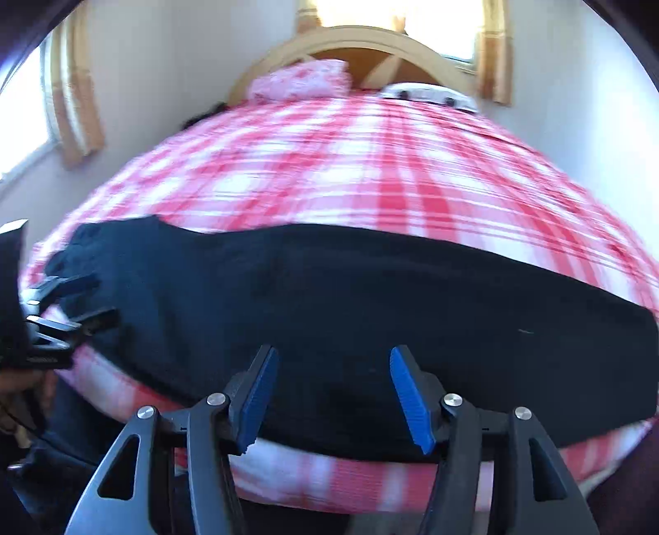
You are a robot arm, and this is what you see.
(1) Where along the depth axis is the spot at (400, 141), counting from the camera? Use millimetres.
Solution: 454 millimetres
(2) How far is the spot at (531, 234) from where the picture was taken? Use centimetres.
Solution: 18.1 centimetres
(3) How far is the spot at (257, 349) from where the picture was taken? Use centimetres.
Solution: 14.1 centimetres
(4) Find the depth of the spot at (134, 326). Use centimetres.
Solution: 15.8 centimetres
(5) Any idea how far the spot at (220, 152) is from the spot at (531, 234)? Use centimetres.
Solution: 55.2 centimetres
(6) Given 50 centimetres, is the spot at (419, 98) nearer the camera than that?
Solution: No
